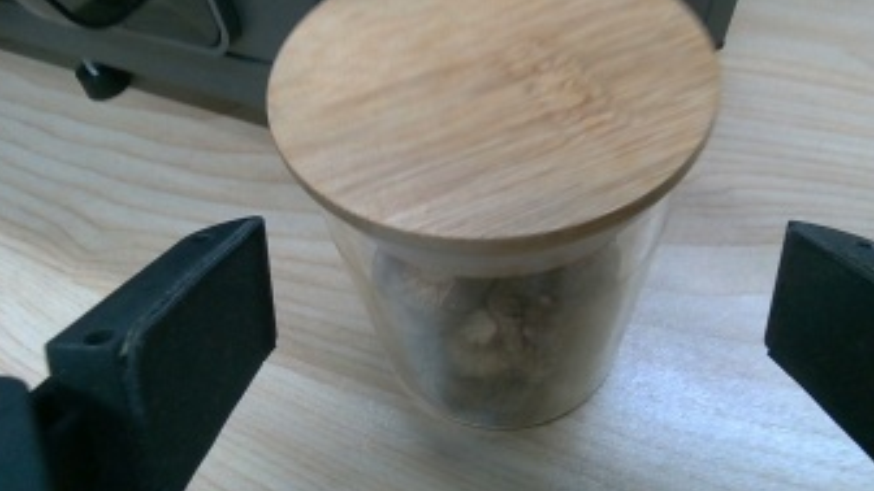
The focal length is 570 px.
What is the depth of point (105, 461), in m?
0.060
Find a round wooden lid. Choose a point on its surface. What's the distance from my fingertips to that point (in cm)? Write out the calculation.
Where the fingertips would meet: pixel (514, 235), depth ≈ 11.2 cm
Round wooden lid: pixel (495, 81), depth ≈ 8.3 cm
Forward = object depth - fingertip depth = 8.3 - 11.2 = -2.9 cm
Right of the fingertips ≈ -0.5 cm
Down from the fingertips ≈ -2.4 cm
Straight-line distance = √(forward² + right² + down²) = √((-2.9)² + (-0.5)² + (-2.4)²) = 3.8 cm
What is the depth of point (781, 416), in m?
0.135
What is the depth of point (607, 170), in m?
0.071
